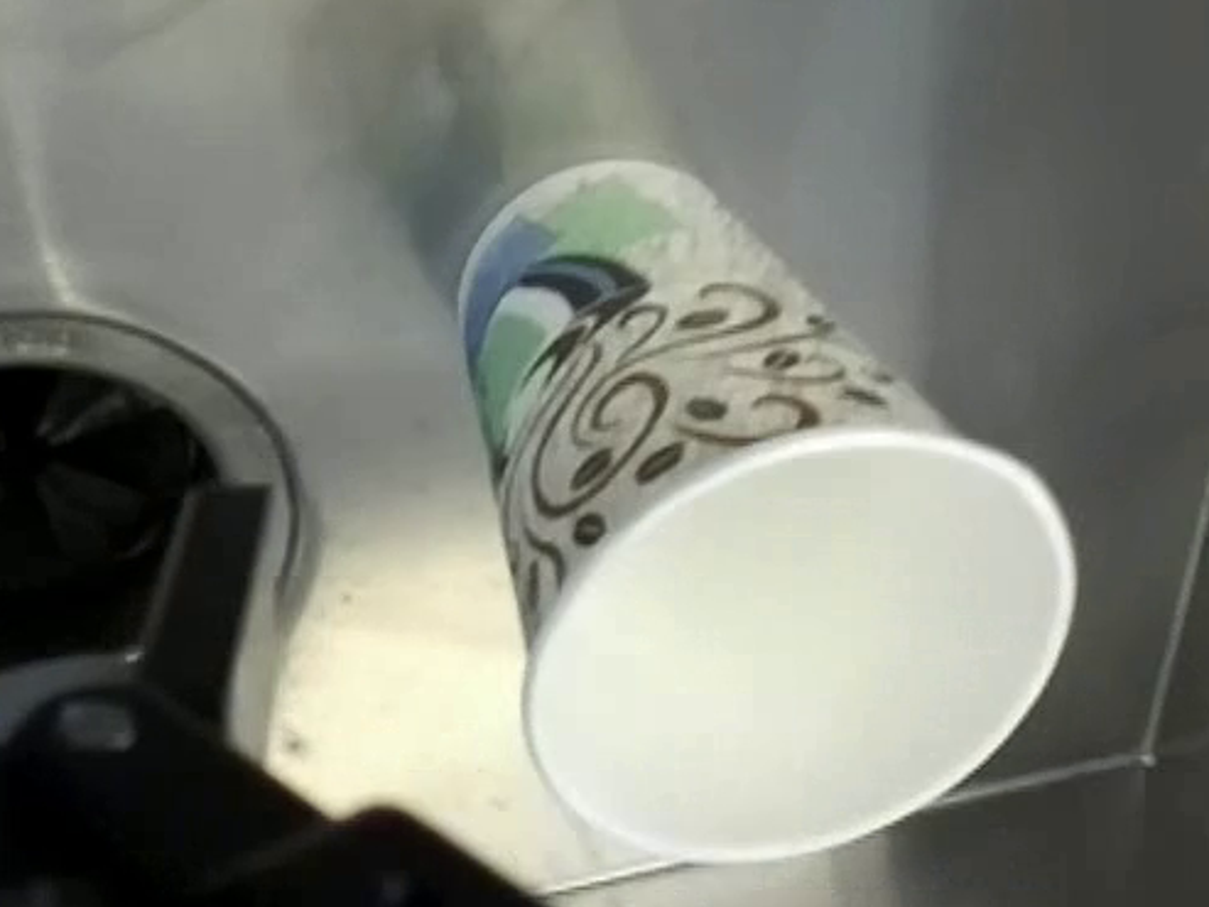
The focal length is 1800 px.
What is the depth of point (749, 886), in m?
0.481
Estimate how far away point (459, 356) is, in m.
0.376
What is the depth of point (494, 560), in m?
0.411
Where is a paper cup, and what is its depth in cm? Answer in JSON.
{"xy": [785, 560], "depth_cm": 26.8}
